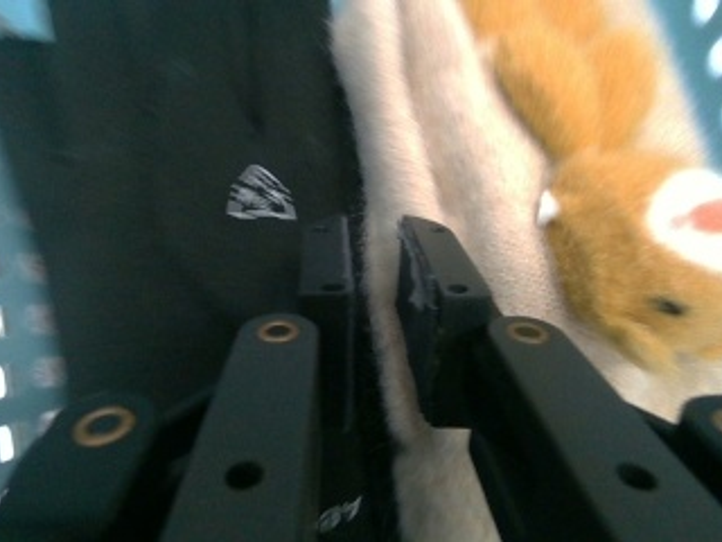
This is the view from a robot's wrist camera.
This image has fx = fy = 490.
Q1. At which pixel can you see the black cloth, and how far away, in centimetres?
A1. (181, 170), 12 cm

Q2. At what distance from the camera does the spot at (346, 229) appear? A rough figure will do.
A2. In this image, the depth of the spot at (346, 229) is roughly 10 cm.

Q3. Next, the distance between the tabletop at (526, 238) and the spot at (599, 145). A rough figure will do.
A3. I can't see the tabletop here.

